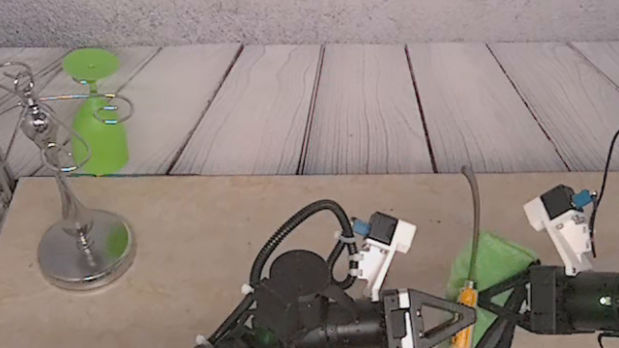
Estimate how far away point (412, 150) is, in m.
1.232
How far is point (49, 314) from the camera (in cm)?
107.8
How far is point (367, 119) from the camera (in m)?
1.188
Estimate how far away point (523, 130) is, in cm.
120.9
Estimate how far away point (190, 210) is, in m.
1.208
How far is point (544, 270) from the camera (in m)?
0.693
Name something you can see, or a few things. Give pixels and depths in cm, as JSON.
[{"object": "chrome glass rack stand", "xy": [91, 251], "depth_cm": 113.5}]
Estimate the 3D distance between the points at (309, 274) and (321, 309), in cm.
3.8
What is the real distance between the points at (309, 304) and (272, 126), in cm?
58.1
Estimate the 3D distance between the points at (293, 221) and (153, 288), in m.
0.507
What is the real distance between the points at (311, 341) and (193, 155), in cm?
60.7
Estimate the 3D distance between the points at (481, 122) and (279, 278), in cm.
64.7
